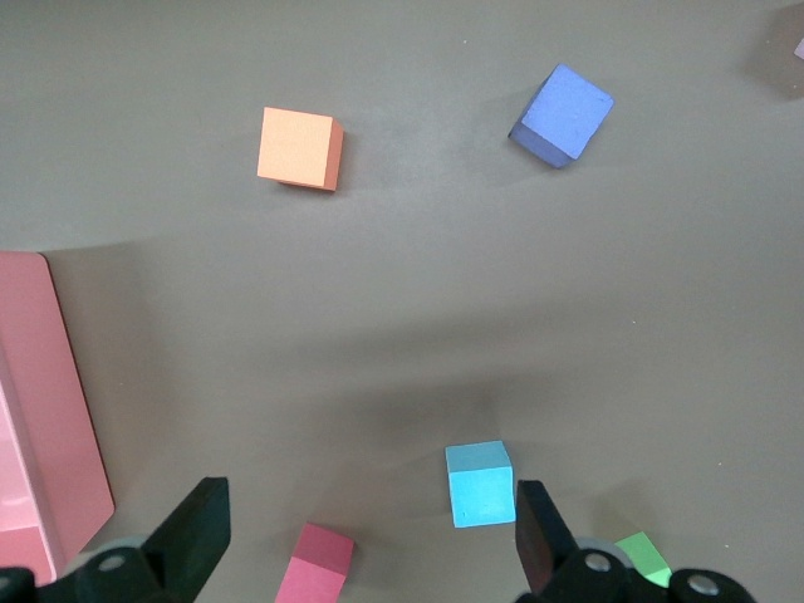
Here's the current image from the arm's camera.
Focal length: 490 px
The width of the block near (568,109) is 0.061 metres.
